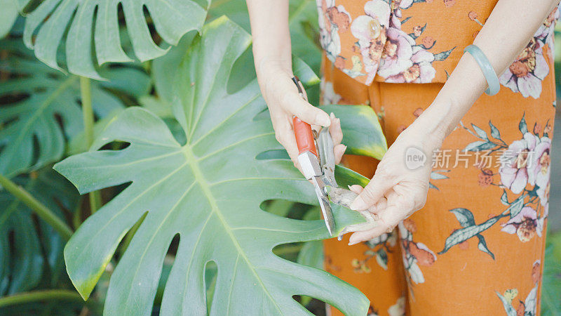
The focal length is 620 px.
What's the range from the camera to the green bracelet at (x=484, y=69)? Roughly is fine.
Looks like 67 cm.
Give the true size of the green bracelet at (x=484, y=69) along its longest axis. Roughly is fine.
Best guess, 6 cm.
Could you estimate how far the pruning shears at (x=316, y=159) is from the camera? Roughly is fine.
The camera is 74 cm from the pruning shears at (x=316, y=159).
